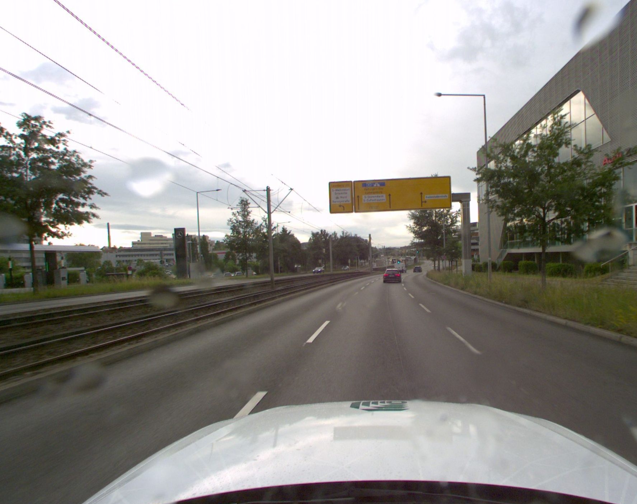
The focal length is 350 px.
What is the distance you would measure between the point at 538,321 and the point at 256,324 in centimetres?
787

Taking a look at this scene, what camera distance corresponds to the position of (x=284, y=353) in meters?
6.46

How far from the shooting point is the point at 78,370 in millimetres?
5702

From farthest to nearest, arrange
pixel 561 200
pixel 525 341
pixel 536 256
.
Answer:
pixel 536 256
pixel 561 200
pixel 525 341

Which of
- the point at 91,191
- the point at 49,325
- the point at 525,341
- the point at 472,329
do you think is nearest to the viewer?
the point at 525,341

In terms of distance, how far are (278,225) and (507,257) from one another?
44.4m

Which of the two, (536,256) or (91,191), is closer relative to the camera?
(91,191)

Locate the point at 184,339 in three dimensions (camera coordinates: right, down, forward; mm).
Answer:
(-2807, 1871, 8015)

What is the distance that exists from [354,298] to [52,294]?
21.7 metres

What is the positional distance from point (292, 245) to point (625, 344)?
74892 millimetres

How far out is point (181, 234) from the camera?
193 feet

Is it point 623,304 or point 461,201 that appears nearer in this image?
point 623,304

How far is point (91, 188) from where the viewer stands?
27553 millimetres

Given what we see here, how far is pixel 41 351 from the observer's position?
26.6 feet

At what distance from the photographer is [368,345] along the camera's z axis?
6.89 meters

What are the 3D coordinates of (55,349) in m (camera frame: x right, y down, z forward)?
(-5.42, 2.06, 8.25)

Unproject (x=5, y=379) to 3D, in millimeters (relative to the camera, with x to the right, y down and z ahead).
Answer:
(-4566, 1894, 5936)

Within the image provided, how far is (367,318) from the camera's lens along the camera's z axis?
34.4 ft

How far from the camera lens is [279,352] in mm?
6561

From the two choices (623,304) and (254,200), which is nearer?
(623,304)

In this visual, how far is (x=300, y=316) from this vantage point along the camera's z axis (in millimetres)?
11276

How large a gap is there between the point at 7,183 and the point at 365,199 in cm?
2286

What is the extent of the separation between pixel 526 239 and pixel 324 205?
1854 centimetres
